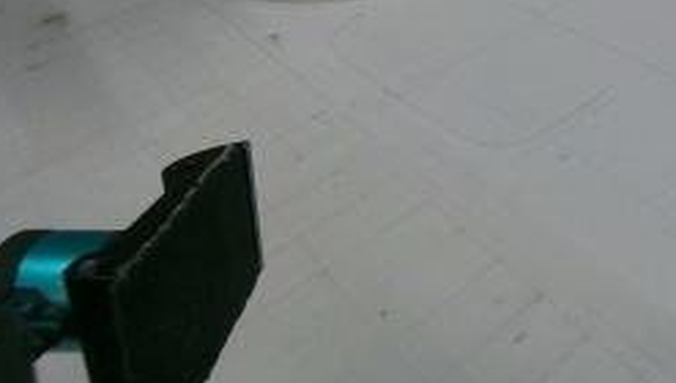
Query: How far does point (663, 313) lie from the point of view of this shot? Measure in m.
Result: I'd estimate 0.174 meters.
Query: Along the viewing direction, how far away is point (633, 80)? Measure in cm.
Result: Roughly 25.5 centimeters from the viewpoint.
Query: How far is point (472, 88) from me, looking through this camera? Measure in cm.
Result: Point (472, 88) sits about 27.3 centimeters away.
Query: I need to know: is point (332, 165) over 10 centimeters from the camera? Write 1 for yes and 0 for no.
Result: 1
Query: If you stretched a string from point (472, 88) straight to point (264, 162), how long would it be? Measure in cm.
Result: Looks like 10.1 centimeters.
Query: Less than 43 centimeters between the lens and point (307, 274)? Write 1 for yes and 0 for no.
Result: 1
